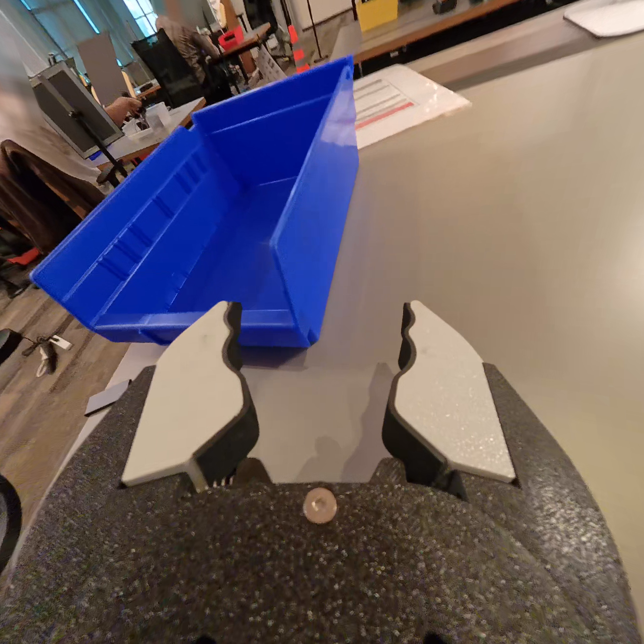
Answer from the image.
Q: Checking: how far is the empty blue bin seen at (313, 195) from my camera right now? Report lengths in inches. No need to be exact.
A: Somewhere near 7 in.
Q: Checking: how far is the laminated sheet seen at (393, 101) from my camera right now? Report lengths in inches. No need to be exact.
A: Somewhere near 17 in.
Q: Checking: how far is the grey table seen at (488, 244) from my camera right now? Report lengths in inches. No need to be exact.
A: Somewhere near 9 in.
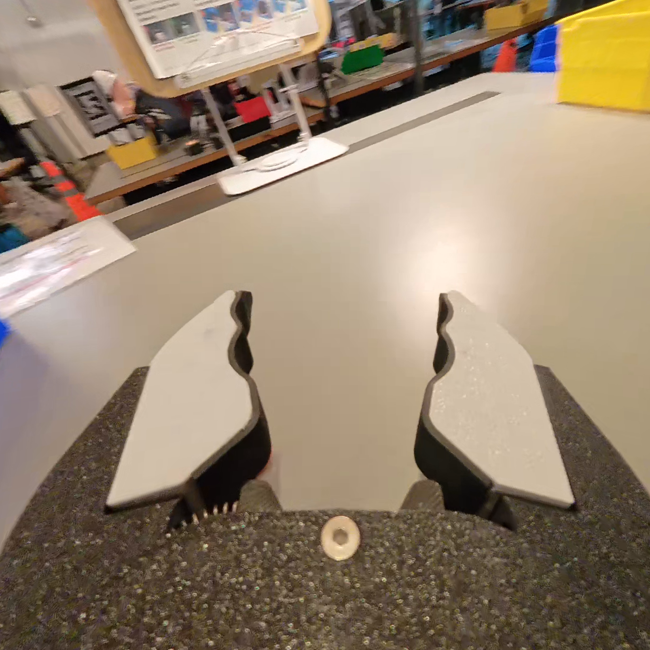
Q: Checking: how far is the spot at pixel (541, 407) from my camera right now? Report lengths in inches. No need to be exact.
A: Somewhere near 3 in.
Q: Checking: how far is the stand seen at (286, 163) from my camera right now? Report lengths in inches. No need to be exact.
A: Somewhere near 23 in.
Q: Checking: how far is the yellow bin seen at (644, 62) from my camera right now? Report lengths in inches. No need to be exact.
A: Somewhere near 14 in.
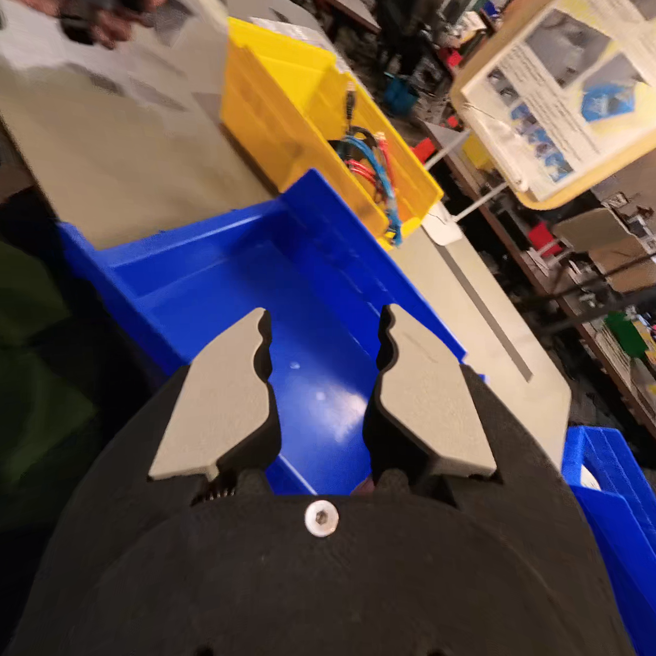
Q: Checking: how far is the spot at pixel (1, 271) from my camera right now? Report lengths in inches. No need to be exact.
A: Somewhere near 10 in.
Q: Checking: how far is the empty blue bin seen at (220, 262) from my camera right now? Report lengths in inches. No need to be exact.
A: Somewhere near 11 in.
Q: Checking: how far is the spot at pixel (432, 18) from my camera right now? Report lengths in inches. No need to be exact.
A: Somewhere near 118 in.
